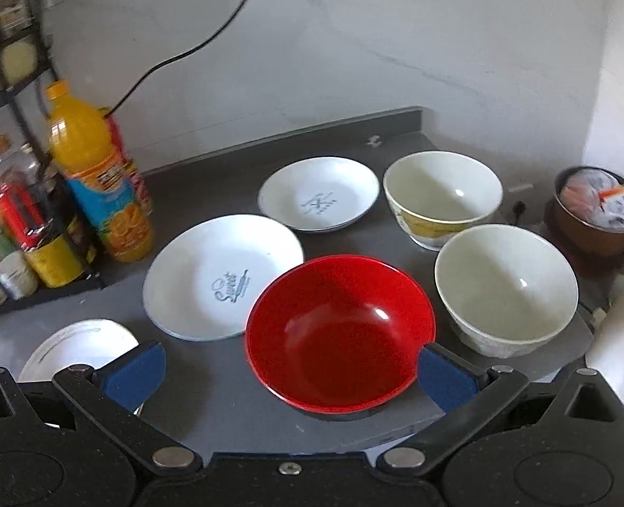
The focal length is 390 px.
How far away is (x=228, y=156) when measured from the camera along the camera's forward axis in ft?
2.158

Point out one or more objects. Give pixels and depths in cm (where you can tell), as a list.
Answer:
- black cable (189, 52)
- brown pot (594, 213): 66.4 cm
- red bowl (339, 331): 40.0 cm
- cream bowl (442, 197): 53.4 cm
- white bowl (505, 289): 40.5 cm

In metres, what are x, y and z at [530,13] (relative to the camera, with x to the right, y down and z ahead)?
(0.448, -0.476, 0.587)

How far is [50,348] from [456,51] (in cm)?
81.9

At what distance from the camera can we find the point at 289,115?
2.131 ft

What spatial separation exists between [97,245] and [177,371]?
0.905ft

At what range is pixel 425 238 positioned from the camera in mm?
462

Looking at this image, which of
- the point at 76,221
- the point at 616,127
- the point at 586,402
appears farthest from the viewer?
the point at 616,127

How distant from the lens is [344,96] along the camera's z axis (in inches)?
25.50

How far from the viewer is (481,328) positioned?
0.399 meters

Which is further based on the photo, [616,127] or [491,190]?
[616,127]

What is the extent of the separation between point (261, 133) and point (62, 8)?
40.7 cm

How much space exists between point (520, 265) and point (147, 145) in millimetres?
597

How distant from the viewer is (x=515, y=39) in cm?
62.7

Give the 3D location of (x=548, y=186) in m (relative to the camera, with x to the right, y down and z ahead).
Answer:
(0.659, -0.183, 0.936)

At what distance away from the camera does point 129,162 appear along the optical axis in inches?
22.86

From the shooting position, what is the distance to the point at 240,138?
2.156 ft

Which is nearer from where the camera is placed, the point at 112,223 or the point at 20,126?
the point at 20,126
